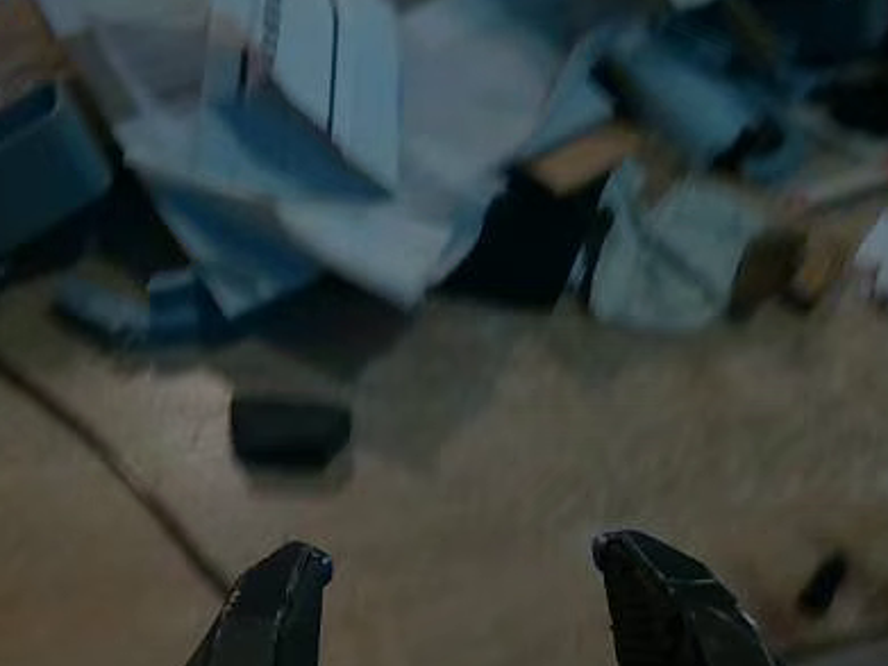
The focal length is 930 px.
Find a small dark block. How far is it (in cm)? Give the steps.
Location: (289, 428)
Edges: (230, 433), (350, 433)
Apparent size = 350 - 230 = 120 px
Actual size: about 3.4 cm
Depth = focal length * actual size / apparent size = 930 * 3.4 / 120 = 26.4 cm
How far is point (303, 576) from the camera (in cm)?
10.2
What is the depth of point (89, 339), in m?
0.287
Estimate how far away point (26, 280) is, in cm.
30.2
